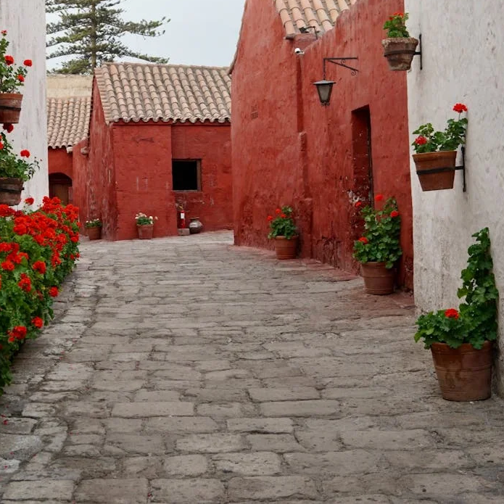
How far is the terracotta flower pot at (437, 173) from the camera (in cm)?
596.5
